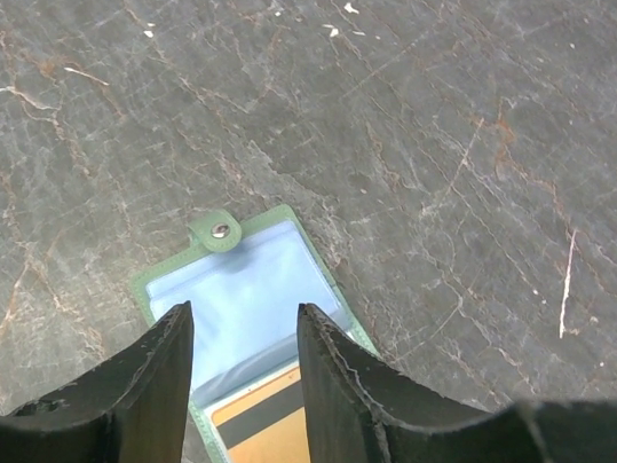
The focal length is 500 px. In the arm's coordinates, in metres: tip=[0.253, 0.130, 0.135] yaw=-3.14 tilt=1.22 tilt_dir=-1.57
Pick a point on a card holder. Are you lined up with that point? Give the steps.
Card holder: at (250, 272)
Going straight down, the gripper lands at: (241, 363)
Error right in the picture ≈ 0.004 m
Error up in the picture ≈ 0.051 m
Picture right, in the arm's axes = (cos(yaw), sin(yaw)) = (cos(-3.14), sin(-3.14)) = (-1.000, -0.002)
Picture up, in the arm's axes = (-sin(yaw), cos(yaw)) = (0.002, -1.000)
Move = error right × picture right + error up × picture up = 0.004 × (-1.000, -0.002) + 0.051 × (0.002, -1.000) = (-0.004, -0.051) m
Target = tip + move = (0.253, 0.130) + (-0.004, -0.051) = (0.249, 0.079) m
Distance to move = √((-0.004)² + (-0.051)²) = 0.051 m
Lined up (within 0.02 m)? 0.051 ≥ 0.02, so no
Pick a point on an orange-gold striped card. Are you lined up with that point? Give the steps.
Orange-gold striped card: at (260, 416)
Going straight down, the gripper lands at: (241, 363)
Error right in the picture ≈ 0.010 m
Error up in the picture ≈ -0.027 m
Picture right, in the arm's axes = (cos(yaw), sin(yaw)) = (cos(-3.14), sin(-3.14)) = (-1.000, -0.002)
Picture up, in the arm's axes = (-sin(yaw), cos(yaw)) = (0.002, -1.000)
Move = error right × picture right + error up × picture up = 0.010 × (-1.000, -0.002) + (-0.027) × (0.002, -1.000) = (-0.010, 0.027) m
Target = tip + move = (0.253, 0.130) + (-0.010, 0.027) = (0.243, 0.157) m
Distance to move = √((-0.010)² + 0.027²) = 0.029 m
Lined up (within 0.02 m)? 0.029 ≥ 0.02, so no
